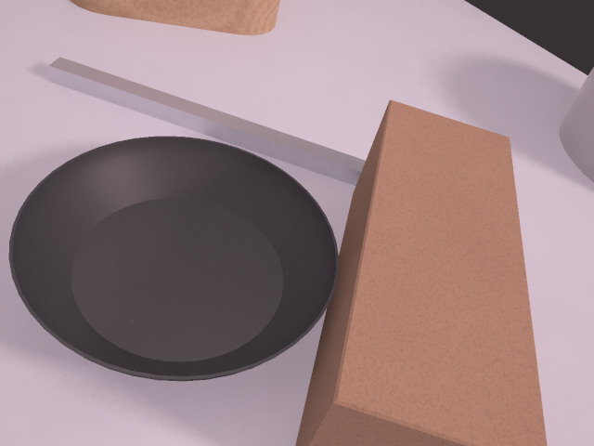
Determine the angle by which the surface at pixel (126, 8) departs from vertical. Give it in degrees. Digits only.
0
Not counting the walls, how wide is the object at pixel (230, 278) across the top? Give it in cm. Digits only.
12.7
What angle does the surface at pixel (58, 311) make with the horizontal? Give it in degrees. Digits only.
47
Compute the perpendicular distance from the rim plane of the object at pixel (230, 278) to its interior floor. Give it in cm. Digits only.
2.3
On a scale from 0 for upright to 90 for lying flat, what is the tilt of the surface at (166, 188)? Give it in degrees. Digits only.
47
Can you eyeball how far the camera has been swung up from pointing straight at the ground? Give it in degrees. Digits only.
46
